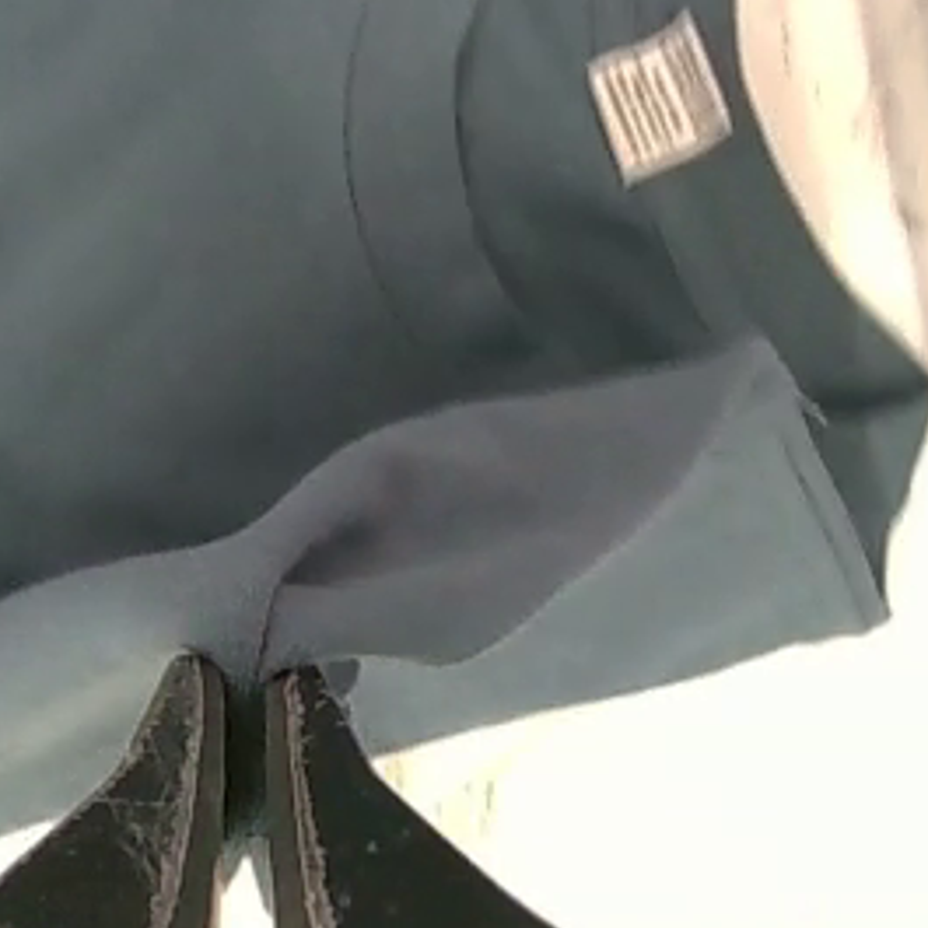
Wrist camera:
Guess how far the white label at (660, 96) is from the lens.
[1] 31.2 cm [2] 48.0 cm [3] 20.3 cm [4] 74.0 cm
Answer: 1
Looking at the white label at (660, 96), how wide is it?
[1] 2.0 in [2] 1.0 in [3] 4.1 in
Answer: 2
